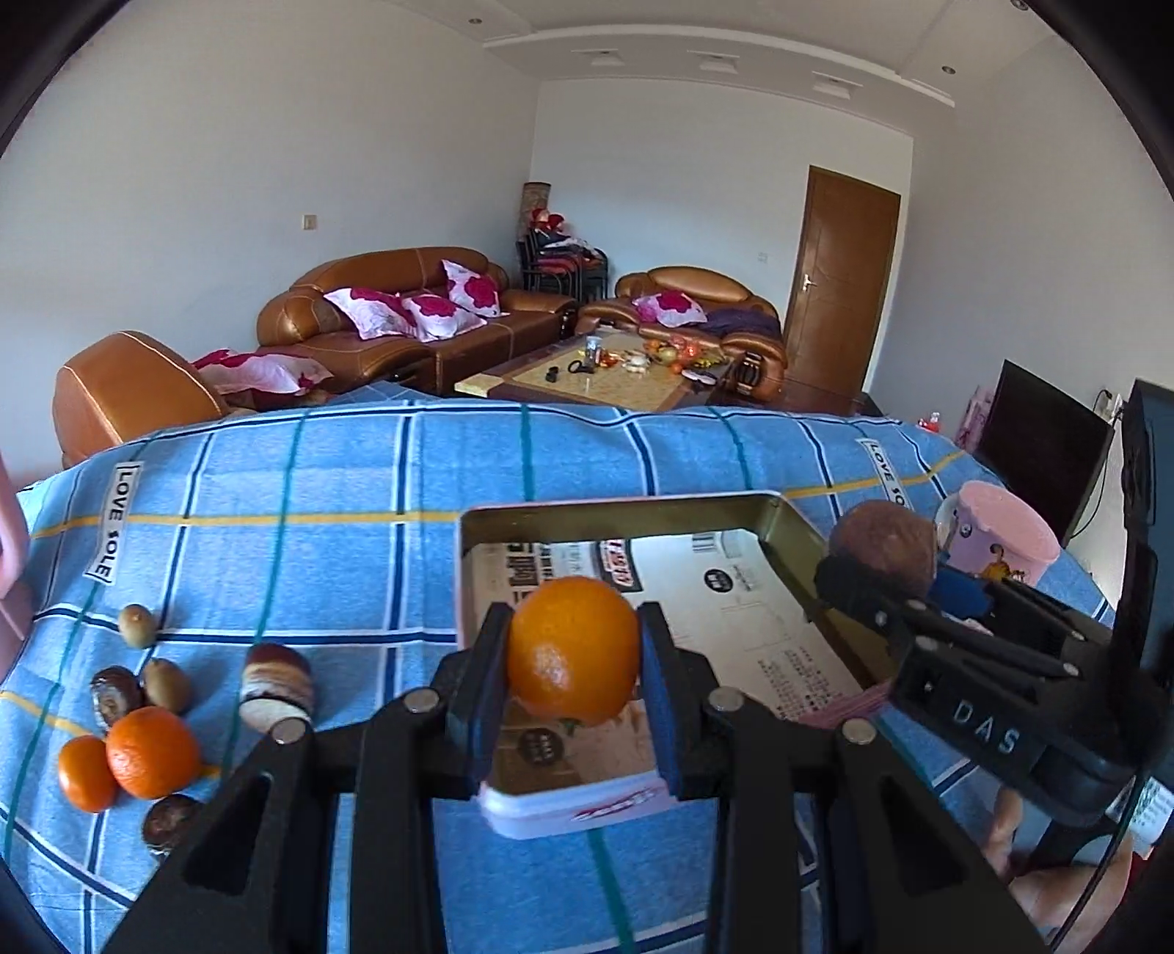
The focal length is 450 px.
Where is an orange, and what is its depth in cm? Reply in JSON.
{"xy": [572, 654], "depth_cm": 9.5}
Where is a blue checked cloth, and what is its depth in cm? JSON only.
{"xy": [295, 528], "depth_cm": 23.5}
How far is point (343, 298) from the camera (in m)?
1.849
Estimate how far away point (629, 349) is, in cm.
194.6
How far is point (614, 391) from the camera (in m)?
1.510
